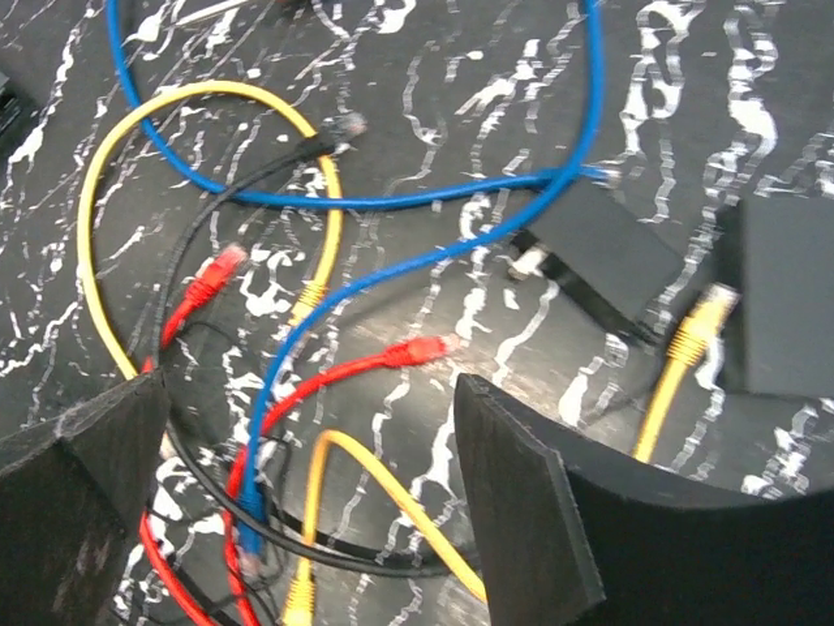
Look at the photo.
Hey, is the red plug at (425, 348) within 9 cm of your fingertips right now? no
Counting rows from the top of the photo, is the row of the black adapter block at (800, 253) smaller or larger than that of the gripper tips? smaller
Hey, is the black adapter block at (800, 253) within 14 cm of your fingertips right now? no
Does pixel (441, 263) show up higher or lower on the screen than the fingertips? higher
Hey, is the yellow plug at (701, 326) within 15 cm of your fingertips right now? no
